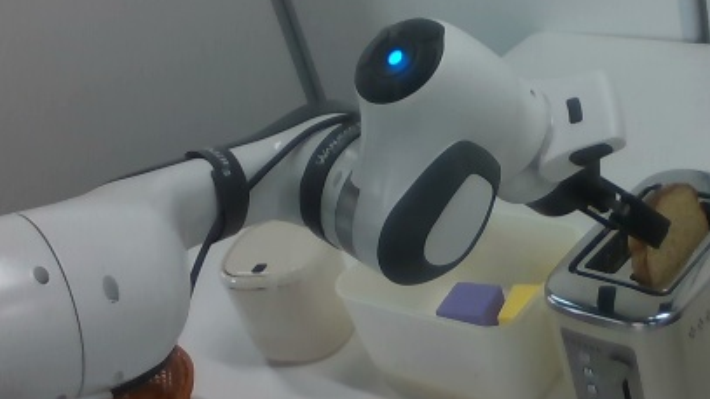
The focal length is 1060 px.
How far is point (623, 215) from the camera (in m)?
0.86
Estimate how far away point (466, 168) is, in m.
0.72
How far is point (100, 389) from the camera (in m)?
0.58
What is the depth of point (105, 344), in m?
0.56
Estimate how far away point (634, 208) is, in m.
0.87
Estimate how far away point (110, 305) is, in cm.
56.1
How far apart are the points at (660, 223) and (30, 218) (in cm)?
50.6
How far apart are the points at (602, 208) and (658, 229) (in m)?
0.06
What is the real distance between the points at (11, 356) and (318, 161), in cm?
27.6
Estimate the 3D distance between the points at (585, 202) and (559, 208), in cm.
2.4
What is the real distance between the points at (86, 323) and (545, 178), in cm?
36.6
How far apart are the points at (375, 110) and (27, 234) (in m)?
0.23
